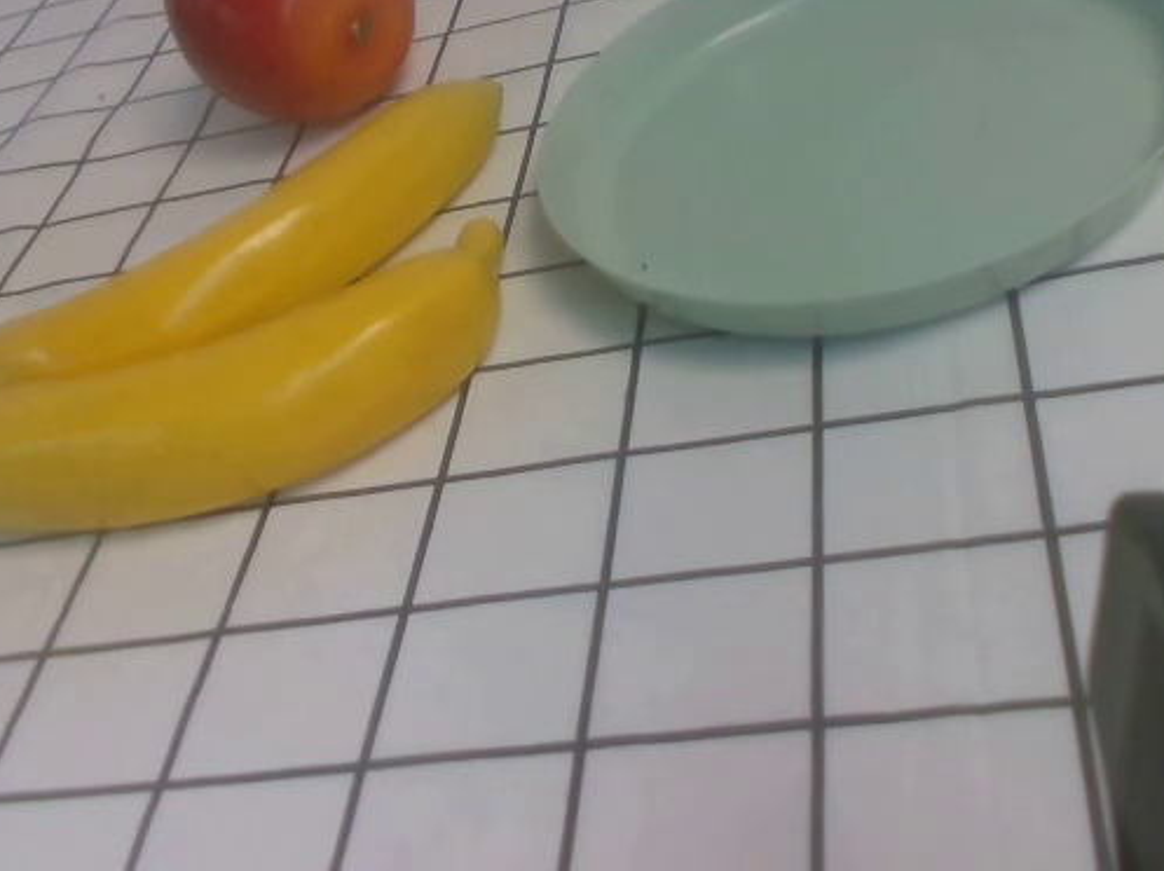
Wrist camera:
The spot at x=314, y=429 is 0.020 metres above the table.
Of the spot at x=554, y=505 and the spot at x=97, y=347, the spot at x=97, y=347 is higher.
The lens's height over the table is 0.239 metres.
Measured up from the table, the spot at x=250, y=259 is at 0.031 metres.
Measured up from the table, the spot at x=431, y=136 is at 0.024 metres.
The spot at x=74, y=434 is 0.031 metres above the table.
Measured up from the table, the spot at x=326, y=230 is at 0.026 metres.
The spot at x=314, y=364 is 0.031 metres above the table.
